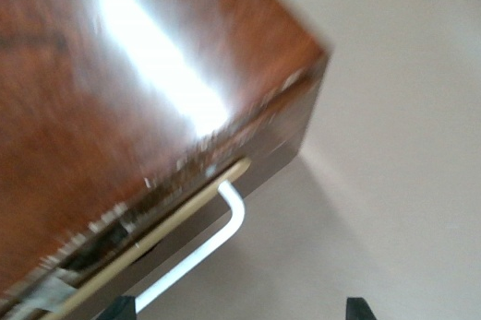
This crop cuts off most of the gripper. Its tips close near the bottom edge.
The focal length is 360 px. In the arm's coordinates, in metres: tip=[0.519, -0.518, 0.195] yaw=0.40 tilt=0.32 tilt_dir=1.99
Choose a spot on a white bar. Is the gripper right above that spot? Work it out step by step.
White bar: pixel (226, 190)
Going straight down, the gripper lands at: (255, 288)
Error right in the image ≈ -0.012 m
Error up in the image ≈ 0.068 m
Image right, in the arm's axes = (cos(yaw), sin(yaw)) = (cos(0.40), sin(0.40)) = (0.921, 0.389)
Image up, in the arm's axes = (-sin(yaw), cos(yaw)) = (-0.389, 0.921)
Move = error right * image right + error up * image up = -0.012 * (0.921, 0.389) + 0.068 * (-0.389, 0.921) = (-0.038, 0.058) m
New position = tip + move = (0.519, -0.518) + (-0.038, 0.058) = (0.481, -0.460) m
Length of the move = sqrt((-0.038)^2 + 0.058^2) = 0.069 m
Lined up (within 0.02 m)? 0.069 >= 0.02, so no
